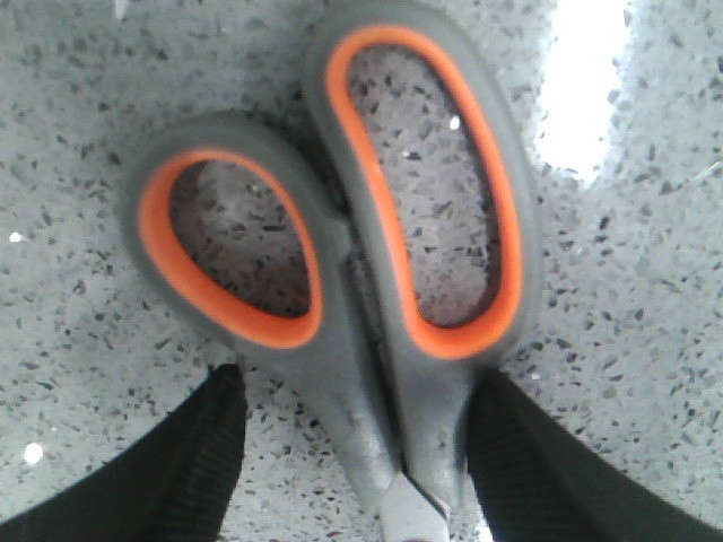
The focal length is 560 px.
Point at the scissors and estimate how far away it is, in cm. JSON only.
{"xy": [404, 469], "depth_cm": 12.1}
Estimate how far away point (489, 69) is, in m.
0.099
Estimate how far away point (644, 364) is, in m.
0.117
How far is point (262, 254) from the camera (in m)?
0.115
